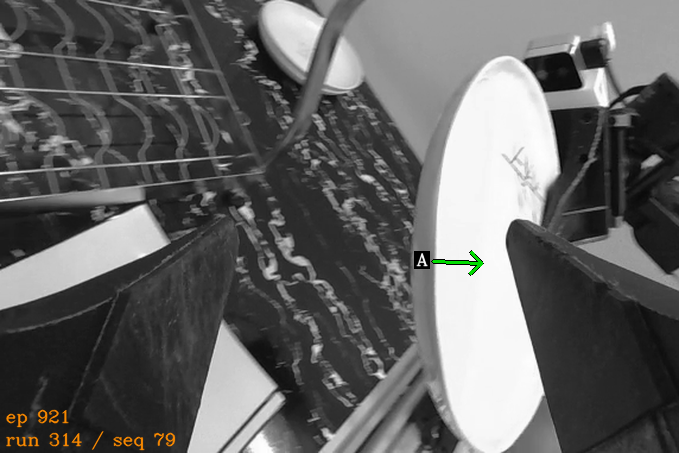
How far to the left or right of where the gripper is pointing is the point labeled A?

right 0.052 meters

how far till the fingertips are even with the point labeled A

approx. 0.035 meters

